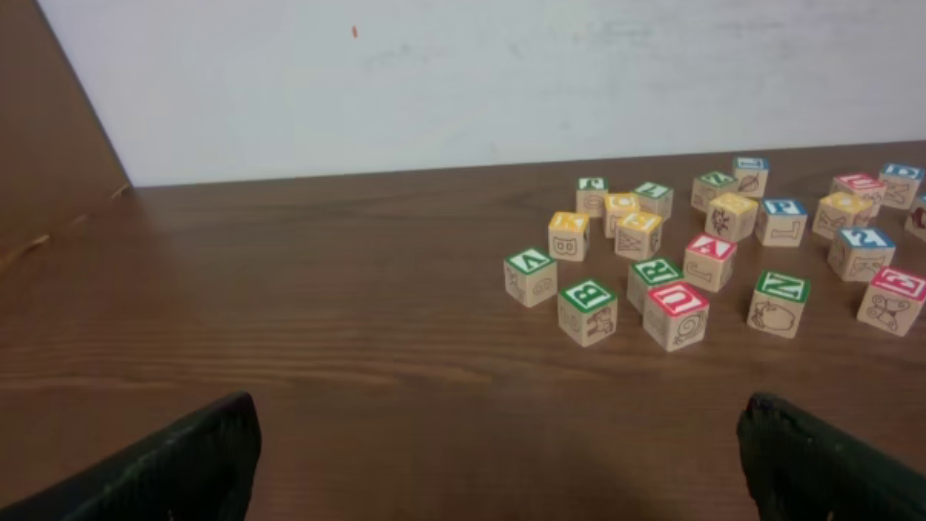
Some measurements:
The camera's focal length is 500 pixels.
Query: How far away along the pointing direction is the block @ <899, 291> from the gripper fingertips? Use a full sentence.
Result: In the pointing direction, the distance still to close between the jaws and the block @ <899, 291> is 0.198 m.
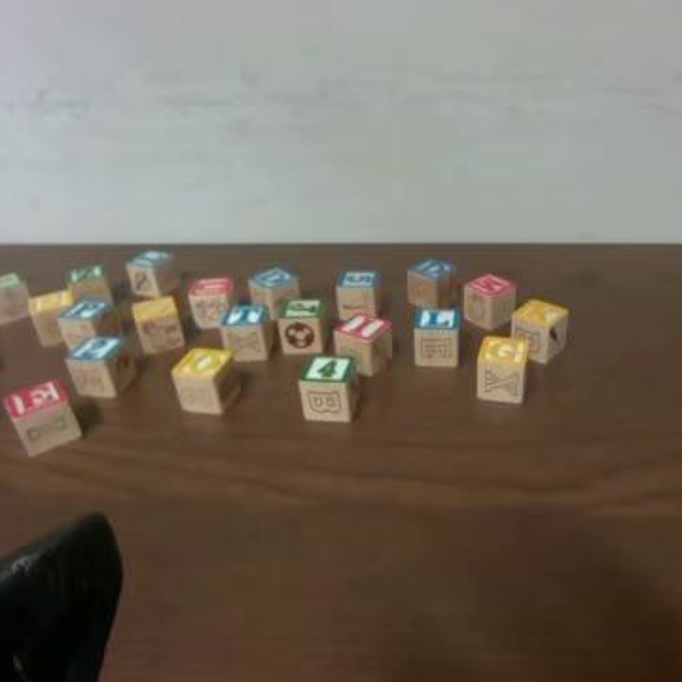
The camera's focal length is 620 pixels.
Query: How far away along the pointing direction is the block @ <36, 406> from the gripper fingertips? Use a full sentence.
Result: In the pointing direction, the distance still to close between the jaws and the block @ <36, 406> is 0.234 m.
